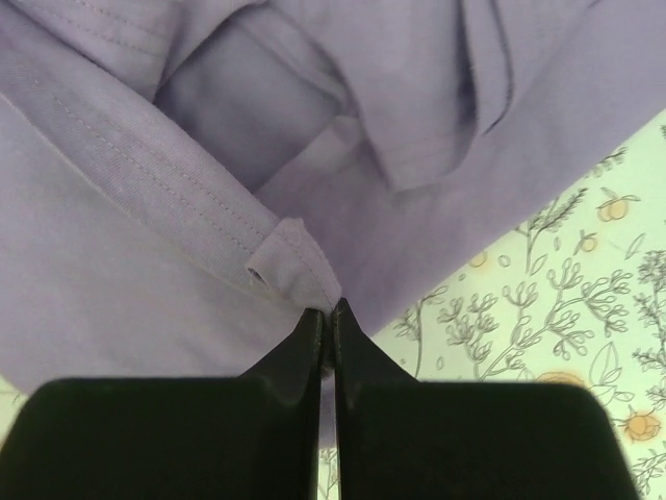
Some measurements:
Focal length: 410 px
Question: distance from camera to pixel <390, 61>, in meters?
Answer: Looks like 0.170m.

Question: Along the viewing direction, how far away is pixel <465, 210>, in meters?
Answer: 0.190m.

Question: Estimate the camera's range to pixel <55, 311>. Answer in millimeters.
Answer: It's roughly 190mm from the lens.

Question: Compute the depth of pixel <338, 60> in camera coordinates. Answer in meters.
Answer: Maybe 0.170m.

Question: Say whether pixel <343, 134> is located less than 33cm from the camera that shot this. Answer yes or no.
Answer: yes

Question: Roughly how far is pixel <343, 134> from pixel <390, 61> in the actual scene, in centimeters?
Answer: roughly 3.5cm

